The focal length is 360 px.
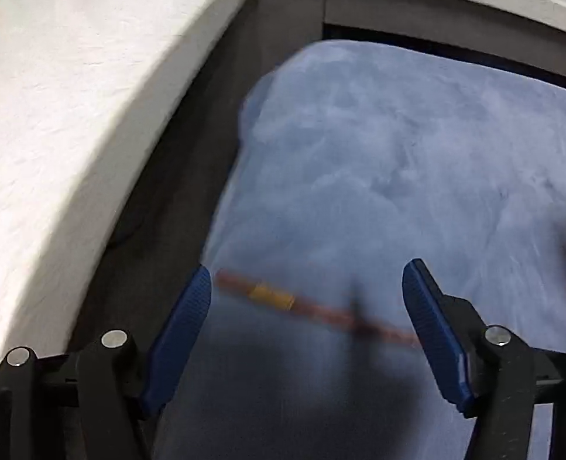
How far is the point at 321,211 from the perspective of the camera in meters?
0.197

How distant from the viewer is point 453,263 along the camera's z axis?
0.180m

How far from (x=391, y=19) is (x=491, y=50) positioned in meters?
0.160

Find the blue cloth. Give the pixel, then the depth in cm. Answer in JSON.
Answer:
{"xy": [420, 153], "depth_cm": 22.1}

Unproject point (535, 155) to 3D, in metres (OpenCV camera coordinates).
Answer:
(0.194, -0.050, 0.224)

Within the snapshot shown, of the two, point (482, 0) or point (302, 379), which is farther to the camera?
point (482, 0)

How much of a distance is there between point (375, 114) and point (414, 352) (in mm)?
164

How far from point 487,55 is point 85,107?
1.698 feet

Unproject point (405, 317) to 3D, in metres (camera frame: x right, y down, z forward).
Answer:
(0.059, 0.044, 0.165)

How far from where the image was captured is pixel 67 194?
0.130m

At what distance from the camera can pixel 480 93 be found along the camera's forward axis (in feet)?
0.852

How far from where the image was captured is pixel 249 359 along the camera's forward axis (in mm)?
156

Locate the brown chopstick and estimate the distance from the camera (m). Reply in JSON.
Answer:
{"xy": [297, 309], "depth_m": 0.168}

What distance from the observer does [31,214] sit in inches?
4.87

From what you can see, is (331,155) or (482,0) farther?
(482,0)

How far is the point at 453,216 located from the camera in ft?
0.641

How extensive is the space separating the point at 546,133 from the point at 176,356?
1.026ft

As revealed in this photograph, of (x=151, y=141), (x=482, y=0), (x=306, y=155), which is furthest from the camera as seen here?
(x=482, y=0)

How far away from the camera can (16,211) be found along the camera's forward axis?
0.124m
